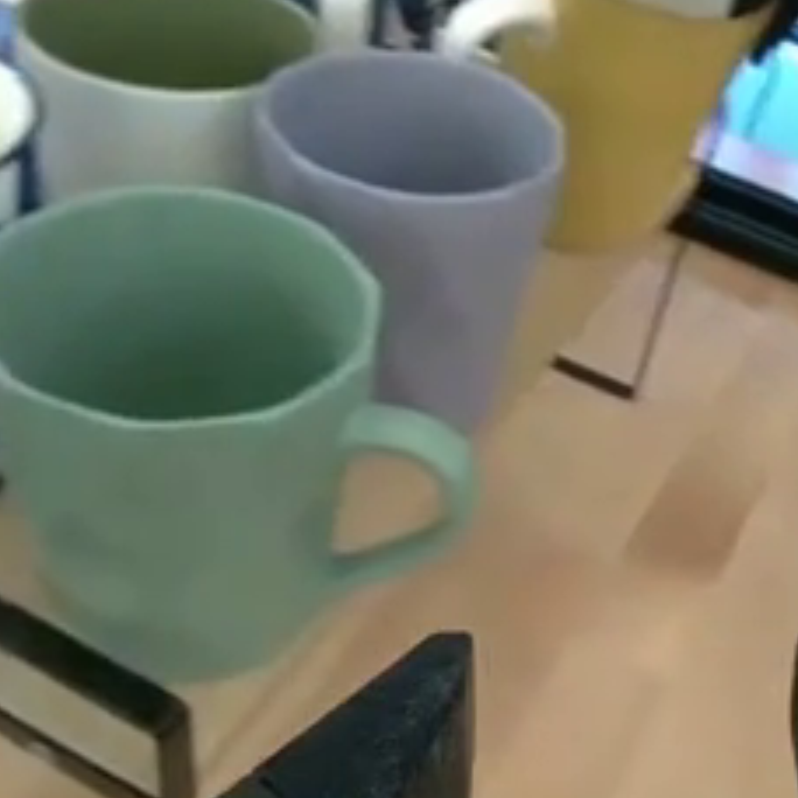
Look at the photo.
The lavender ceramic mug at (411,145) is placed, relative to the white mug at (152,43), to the right in this shot.
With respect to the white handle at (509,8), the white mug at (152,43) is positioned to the left in the frame.
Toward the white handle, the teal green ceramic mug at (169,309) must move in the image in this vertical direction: up.
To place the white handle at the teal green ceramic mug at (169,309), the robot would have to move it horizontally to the left in the image.
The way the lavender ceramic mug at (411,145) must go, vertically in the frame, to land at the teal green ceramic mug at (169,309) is down.
